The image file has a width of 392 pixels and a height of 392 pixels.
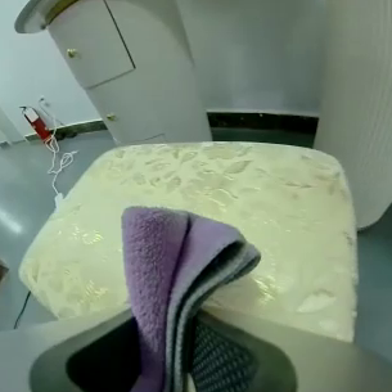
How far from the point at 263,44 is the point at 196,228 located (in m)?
0.875

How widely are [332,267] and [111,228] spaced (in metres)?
0.181

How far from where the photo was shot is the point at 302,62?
654mm

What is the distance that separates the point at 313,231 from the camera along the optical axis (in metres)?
0.132

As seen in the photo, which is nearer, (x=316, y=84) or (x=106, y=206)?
(x=106, y=206)

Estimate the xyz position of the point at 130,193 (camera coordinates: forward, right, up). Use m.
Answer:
(0.197, -0.069, 0.003)

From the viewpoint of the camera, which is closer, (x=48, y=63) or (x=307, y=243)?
(x=307, y=243)

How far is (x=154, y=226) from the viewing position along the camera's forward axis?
90mm

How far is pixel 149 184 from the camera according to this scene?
0.655ft

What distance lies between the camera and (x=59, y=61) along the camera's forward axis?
3.274 ft

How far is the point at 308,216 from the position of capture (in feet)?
0.462

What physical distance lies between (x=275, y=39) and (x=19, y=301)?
151.1cm

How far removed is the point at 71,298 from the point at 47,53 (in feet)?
5.475

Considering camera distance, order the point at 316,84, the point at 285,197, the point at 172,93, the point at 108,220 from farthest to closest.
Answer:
the point at 316,84
the point at 172,93
the point at 108,220
the point at 285,197

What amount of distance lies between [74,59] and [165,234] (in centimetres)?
59.8

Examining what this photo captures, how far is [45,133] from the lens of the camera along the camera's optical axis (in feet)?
5.339

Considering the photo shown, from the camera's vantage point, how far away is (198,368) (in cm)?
7.6

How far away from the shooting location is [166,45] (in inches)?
18.12

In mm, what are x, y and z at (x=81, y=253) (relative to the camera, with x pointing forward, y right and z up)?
(158, -106, -54)

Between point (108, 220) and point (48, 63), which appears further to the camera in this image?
point (48, 63)

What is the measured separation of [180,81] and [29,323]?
3.424ft

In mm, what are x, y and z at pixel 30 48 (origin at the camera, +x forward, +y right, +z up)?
(938, -1176, 1148)

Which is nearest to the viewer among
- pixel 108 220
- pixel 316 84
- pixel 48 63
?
pixel 108 220
